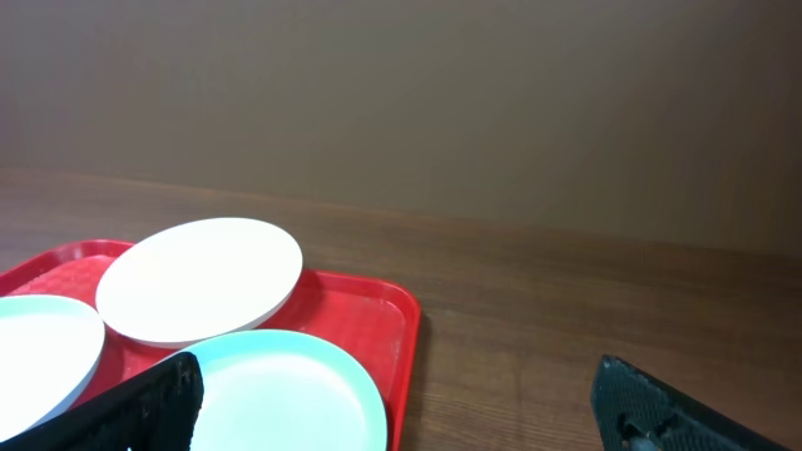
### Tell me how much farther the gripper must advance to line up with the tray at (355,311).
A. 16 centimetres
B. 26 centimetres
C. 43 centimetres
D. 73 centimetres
B.

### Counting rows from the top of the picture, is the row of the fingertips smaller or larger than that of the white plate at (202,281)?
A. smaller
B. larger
B.

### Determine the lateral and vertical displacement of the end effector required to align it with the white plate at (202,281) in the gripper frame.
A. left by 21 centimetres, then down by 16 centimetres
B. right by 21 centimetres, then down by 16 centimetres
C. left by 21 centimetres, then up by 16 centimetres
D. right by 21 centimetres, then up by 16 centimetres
A.

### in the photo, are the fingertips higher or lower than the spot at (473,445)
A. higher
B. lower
A.

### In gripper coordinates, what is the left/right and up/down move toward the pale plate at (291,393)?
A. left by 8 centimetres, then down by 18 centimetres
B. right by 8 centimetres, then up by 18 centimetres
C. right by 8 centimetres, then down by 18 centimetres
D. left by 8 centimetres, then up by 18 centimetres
A.

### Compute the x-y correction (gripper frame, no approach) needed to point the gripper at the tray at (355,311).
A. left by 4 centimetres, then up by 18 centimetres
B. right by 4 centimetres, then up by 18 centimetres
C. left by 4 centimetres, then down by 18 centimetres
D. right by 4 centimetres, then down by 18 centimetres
C.

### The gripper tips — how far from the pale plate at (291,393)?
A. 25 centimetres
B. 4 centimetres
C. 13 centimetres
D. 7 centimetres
A.

